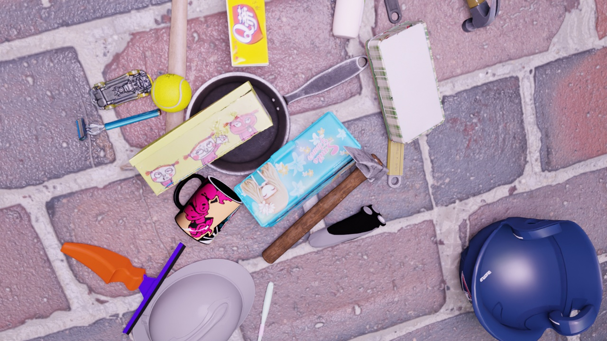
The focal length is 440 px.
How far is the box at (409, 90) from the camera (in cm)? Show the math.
Edges: (392, 27), (417, 137)
Physical size ≈ 20.9 cm
Size in pixels = √((417 - 392)² + (137 - 27)²) = 113 px
Distance = focal length · physical size / size in pixels = 440 · 20.9 / 113 = 81.4 cm
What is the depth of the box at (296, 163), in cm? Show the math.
Edges: (248, 210), (348, 131)
Physical size ≈ 24.2 cm
Size in pixels = √((348 - 248)² + (210 - 131)²) = 127 px
Distance = focal length · physical size / size in pixels = 440 · 24.2 / 127 = 83.8 cm
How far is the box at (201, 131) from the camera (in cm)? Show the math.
Edges: (141, 176), (261, 102)
Physical size ≈ 23.1 cm
Size in pixels = √((261 - 141)² + (176 - 102)²) = 141 px
Distance = focal length · physical size / size in pixels = 440 · 23.1 / 141 = 72.1 cm
